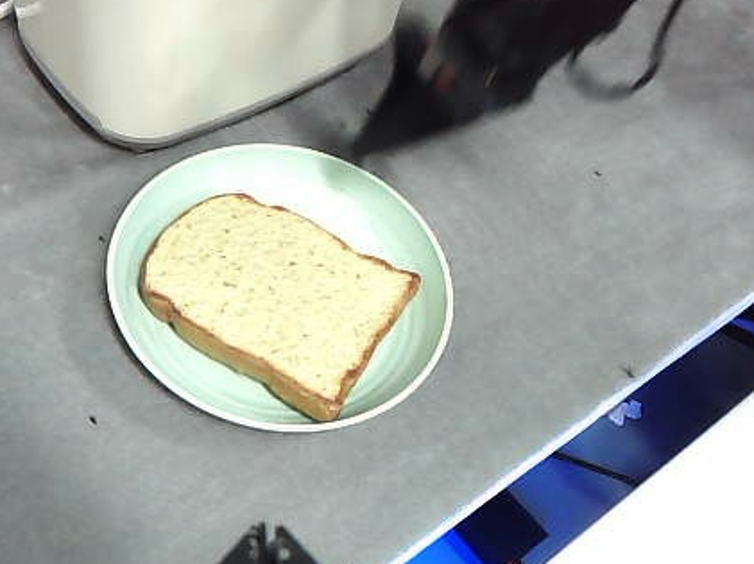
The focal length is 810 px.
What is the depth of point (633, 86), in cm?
61.8
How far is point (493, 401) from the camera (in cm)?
47.5
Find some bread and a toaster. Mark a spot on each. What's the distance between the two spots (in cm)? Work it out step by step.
Bread: at (276, 301), depth ≈ 46.1 cm
Toaster: at (203, 33), depth ≈ 45.2 cm
Gap across the image ≈ 15.3 cm
Depth gap = 46.1 - 45.2 = 0.9 cm
Total distance = √(gap across the image² + depth gap²) = √(15.3² + 0.9²) = 15.3 cm
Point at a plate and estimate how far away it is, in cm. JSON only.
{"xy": [398, 247], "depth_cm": 50.4}
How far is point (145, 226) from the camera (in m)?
0.482
